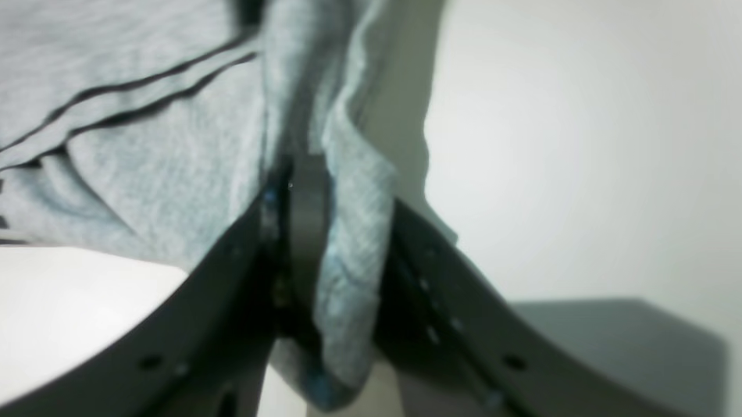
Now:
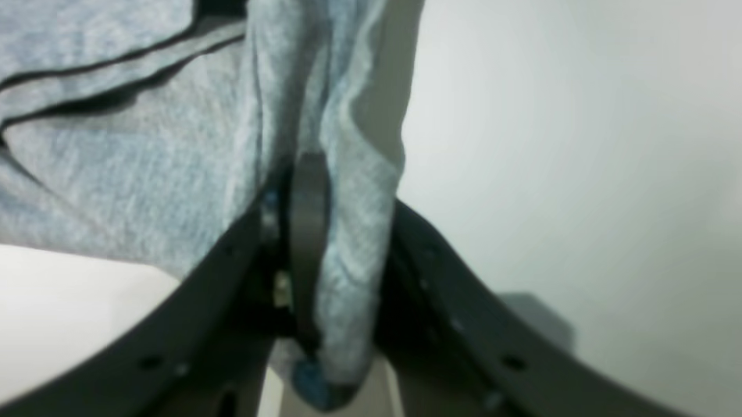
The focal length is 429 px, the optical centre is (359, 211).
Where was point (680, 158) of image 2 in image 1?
out of view
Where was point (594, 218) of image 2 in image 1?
out of view
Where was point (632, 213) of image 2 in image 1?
out of view
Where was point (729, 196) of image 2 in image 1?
out of view
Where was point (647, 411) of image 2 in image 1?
on the gripper
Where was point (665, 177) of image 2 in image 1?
out of view
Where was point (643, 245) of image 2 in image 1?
out of view
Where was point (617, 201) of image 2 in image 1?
out of view
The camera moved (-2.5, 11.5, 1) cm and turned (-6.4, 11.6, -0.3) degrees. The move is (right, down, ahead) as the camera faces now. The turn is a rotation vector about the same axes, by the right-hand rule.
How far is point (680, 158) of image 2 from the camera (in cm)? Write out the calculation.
Same point in image 1: out of view, so can't triangulate
Depth by eye ≈ 10.8 cm
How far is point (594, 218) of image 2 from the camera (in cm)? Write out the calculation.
Same point in image 1: out of view, so can't triangulate
Depth by eye ≈ 11.3 cm
